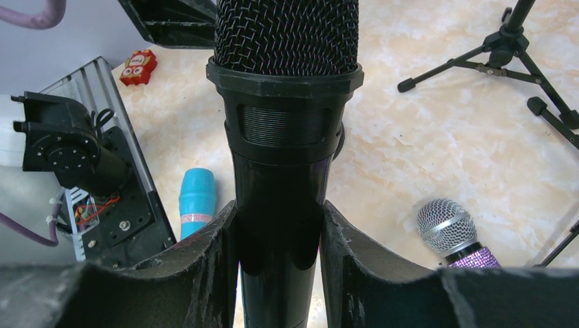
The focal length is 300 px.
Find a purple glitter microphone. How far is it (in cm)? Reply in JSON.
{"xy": [450, 232], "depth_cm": 26.9}
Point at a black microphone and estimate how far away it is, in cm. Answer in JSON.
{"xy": [283, 137], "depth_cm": 9.1}
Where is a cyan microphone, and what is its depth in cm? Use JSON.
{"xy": [196, 201], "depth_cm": 35.3}
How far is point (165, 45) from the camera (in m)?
0.218
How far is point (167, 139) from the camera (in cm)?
45.9
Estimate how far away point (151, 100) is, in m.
0.507
